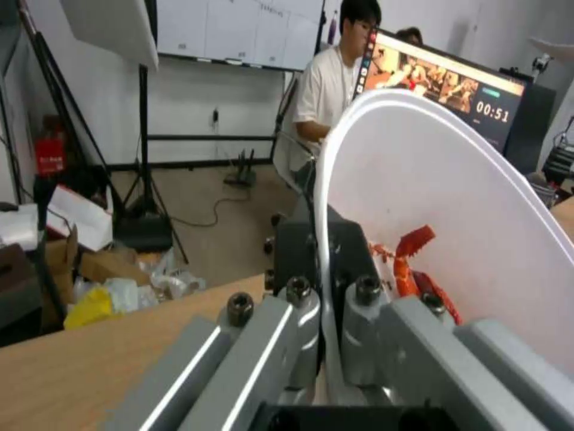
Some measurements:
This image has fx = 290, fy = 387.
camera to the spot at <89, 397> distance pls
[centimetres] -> I'd estimate 42.9 cm.
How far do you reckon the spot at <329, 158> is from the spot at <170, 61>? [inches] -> 105.9 in
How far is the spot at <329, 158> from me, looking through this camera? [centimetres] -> It's roughly 13.6 cm from the lens.
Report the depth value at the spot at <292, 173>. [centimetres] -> The depth is 203.8 cm.
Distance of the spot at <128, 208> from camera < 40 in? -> nope
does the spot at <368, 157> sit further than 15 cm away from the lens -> yep
